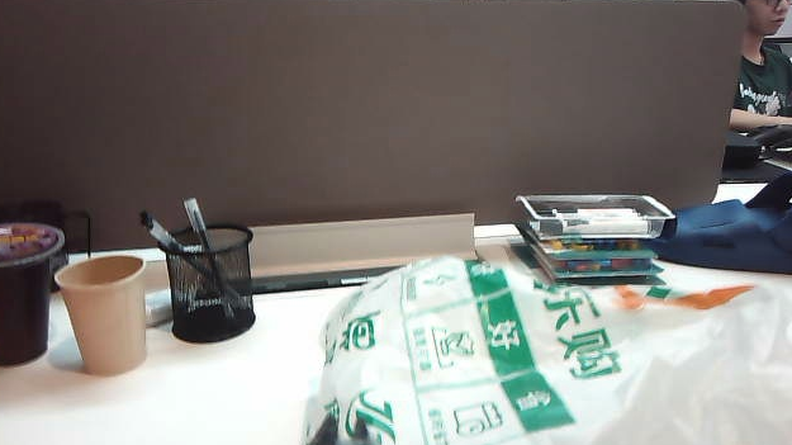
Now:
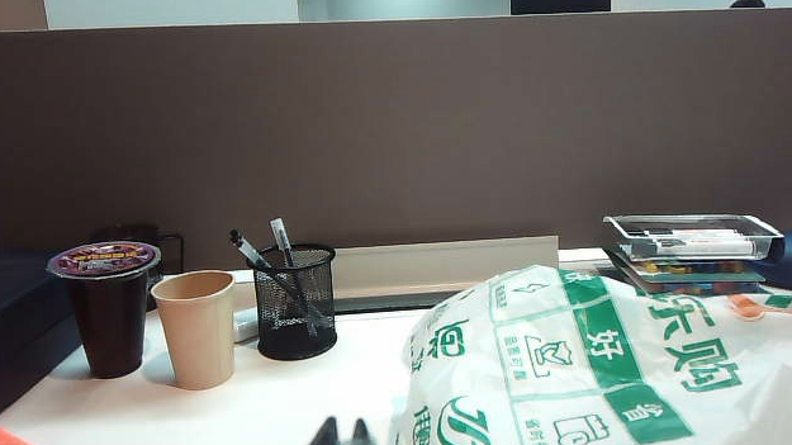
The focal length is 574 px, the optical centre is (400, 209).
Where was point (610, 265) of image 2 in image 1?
[521, 241]
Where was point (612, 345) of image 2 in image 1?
[510, 336]
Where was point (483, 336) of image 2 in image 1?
[393, 328]
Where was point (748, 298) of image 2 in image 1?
[631, 290]
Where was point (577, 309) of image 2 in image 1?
[480, 302]
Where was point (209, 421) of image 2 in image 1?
[121, 410]
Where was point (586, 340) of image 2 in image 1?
[487, 331]
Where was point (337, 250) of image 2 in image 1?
[255, 229]
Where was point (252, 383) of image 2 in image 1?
[166, 368]
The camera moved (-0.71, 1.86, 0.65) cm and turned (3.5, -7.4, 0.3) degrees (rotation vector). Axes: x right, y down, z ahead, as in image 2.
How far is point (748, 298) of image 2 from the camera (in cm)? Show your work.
Match in image 1: (631, 290)
Lens distortion: small
Corrected for the turn = (631, 290) rotated by (-3.5, 7.4, -0.3) degrees = (726, 331)
Parallax in y = 331 - 298 = 33 px
Pixels from centre = 331 - 209 = 122 px
Depth = (focal length * move down - pixels from centre * move ahead) / parallax = (574 * 1.86 - 122 * 0.65) / 33 = (1067.64 - 79.3) / 33 = 988.34 / 33 = 29.9 cm
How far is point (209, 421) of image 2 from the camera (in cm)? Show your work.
Match in image 1: (121, 410)
Lens distortion: small
Corrected for the turn = (121, 410) rotated by (-3.5, 7.4, -0.3) degrees = (204, 440)
Parallax in y = 440 - 421 = 19 px
Pixels from centre = 440 - 209 = 231 px
Depth = (focal length * move down - pixels from centre * move ahead) / parallax = (574 * 1.86 - 231 * 0.65) / 19 = (1067.64 - 150.15) / 19 = 917.49 / 19 = 48.3 cm
